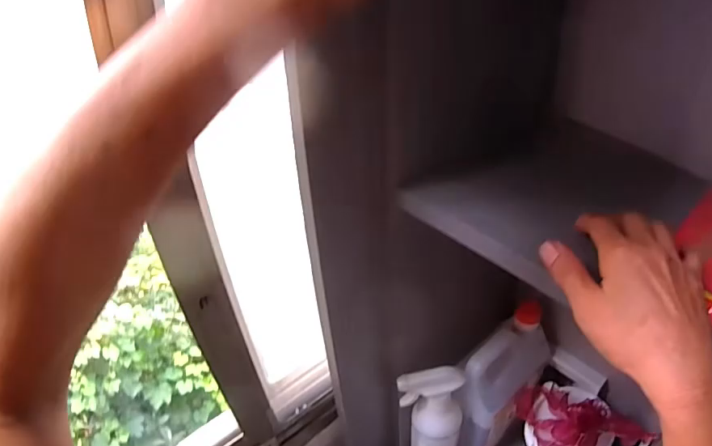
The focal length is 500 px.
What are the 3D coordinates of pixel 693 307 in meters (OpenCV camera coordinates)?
(0.203, 0.047, 0.246)

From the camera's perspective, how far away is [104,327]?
2.23 m

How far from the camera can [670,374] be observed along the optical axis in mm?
218

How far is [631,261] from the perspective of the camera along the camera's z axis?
0.26m

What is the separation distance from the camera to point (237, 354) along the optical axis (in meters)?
0.45

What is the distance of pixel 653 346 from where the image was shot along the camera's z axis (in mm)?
231

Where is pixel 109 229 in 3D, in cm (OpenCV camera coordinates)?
(-10.3, 0.0, 18.8)

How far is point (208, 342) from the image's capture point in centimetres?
42.7

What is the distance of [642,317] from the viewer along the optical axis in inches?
9.51

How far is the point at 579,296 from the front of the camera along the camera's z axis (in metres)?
0.28

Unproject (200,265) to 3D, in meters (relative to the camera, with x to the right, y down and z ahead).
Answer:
(-0.126, 0.032, 0.385)

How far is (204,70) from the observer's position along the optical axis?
0.18m
